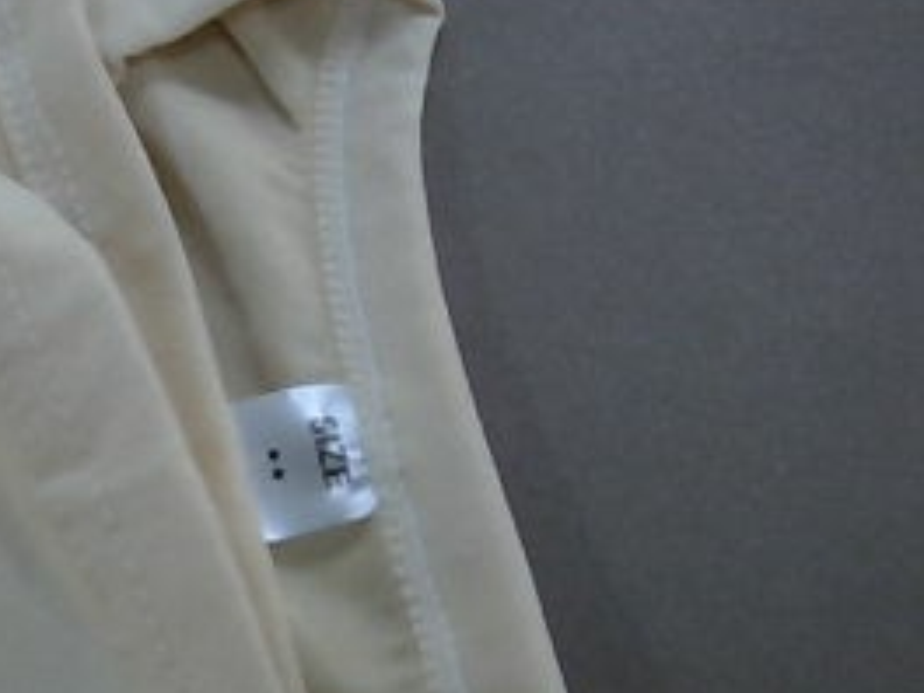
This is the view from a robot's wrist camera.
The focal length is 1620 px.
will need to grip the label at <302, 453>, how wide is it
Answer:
About 1.5 centimeters
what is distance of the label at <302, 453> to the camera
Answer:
About 21.1 centimeters
